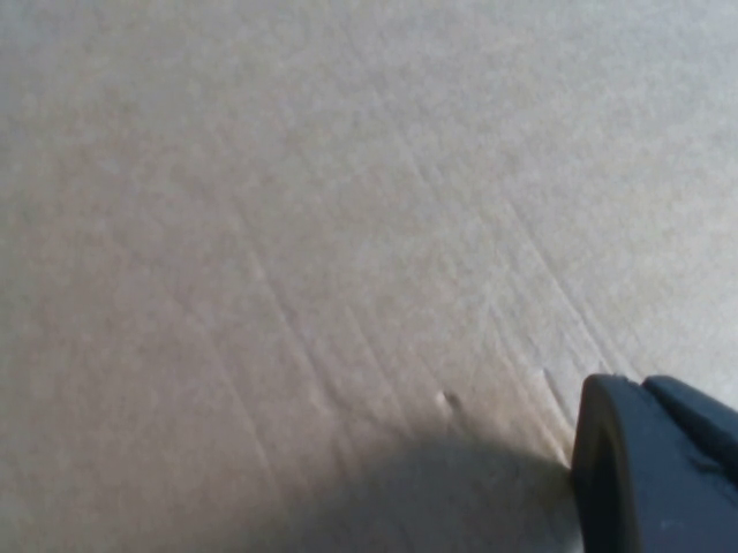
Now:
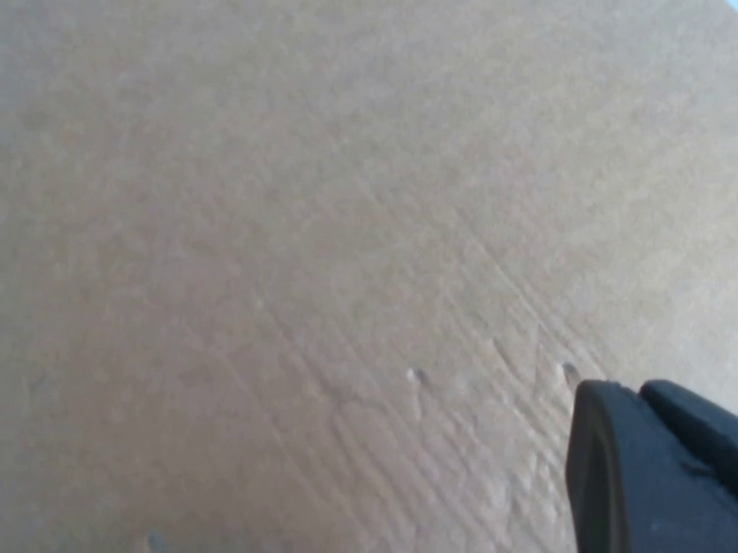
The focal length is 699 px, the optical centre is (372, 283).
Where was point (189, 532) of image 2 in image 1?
out of view
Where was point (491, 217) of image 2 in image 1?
[553, 221]
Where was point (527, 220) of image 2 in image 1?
[594, 233]
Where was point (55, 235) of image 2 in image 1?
out of view
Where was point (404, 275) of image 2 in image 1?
[444, 272]
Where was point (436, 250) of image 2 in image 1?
[485, 248]
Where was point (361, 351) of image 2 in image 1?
[382, 358]
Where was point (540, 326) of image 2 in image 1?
[601, 363]
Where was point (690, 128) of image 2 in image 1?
out of view
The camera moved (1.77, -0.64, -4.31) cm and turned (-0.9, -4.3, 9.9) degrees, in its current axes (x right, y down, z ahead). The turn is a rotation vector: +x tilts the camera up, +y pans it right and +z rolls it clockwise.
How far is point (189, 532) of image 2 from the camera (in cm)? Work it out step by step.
Match in image 1: out of view, so can't triangulate
Depth by eye ≈ 15.6 cm
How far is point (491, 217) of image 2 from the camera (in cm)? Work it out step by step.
Match in image 1: (553, 221)
Lens distortion: small
Corrected for the turn = (553, 221) rotated by (0.9, 4.3, -9.9) degrees = (596, 173)
Disparity in x = 596 - 491 = 105 px
Pixels from centre = 596 - 372 = 224 px
Depth = (focal length · move right - pixels from centre · move ahead) / disparity = (699 · 1.77 - 224 · (-4.31)) / 105 = (1237.23 - (-965.44)) / 105 = 2202.67 / 105 = 21.0 cm
